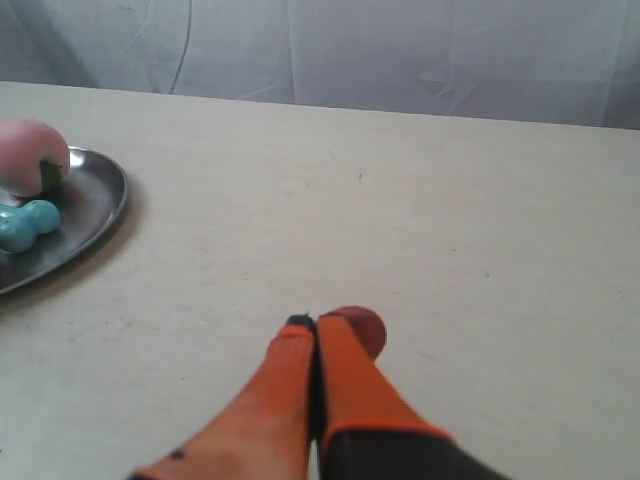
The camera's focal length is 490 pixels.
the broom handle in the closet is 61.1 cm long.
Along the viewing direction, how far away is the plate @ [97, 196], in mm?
The plate @ [97, 196] sits about 507mm away.
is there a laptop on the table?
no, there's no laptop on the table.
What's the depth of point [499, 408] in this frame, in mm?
The depth is 309mm.
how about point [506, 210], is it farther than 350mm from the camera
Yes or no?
yes
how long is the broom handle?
the broom handle is 61.1 cm long.
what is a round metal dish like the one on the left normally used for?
holding or serving food
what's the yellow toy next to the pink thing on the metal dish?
the toy next to the pink thing is actually turquoise blue, and it looks like a small bone or dumbbell shape.
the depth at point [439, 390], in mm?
Maybe 320mm.
